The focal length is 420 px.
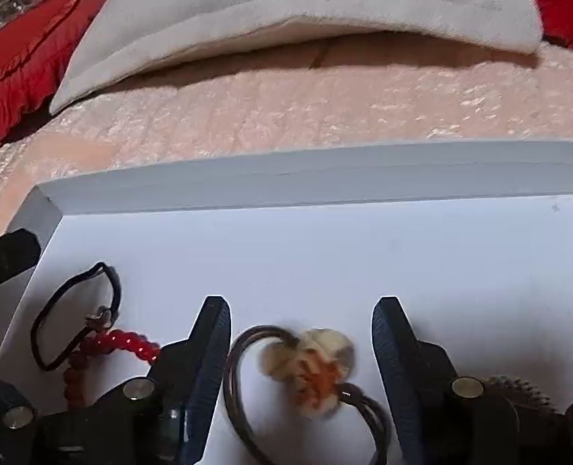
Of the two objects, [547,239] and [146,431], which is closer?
[146,431]

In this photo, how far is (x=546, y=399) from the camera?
0.118 metres

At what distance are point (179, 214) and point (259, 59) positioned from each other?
162 millimetres

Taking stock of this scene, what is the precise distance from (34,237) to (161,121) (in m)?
0.154

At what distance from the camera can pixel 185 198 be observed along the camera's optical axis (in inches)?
8.86

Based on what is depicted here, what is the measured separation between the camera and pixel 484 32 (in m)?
0.205

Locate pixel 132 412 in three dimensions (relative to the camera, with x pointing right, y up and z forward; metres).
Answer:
(-0.030, -0.035, 0.072)

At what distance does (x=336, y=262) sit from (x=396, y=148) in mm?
56

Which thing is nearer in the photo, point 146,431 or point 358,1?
point 146,431

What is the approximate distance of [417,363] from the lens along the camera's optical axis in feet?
0.288

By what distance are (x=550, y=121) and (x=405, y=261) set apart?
0.120 meters

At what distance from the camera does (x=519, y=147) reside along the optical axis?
0.158 m

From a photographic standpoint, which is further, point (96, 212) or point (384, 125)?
point (96, 212)

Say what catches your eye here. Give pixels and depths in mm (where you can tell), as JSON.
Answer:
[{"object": "bedspread", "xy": [359, 123], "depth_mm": 236}, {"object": "thin black elastic", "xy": [75, 318], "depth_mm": 206}, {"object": "flower charm", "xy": [315, 372], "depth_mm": 147}, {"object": "grey beaded bracelet", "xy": [521, 393]}, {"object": "red bead bracelet", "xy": [115, 342]}]

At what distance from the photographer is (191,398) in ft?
0.264

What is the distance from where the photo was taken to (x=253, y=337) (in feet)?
0.558

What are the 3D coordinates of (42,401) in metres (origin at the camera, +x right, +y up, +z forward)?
(-0.128, -0.091, 0.179)

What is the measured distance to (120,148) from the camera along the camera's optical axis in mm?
297
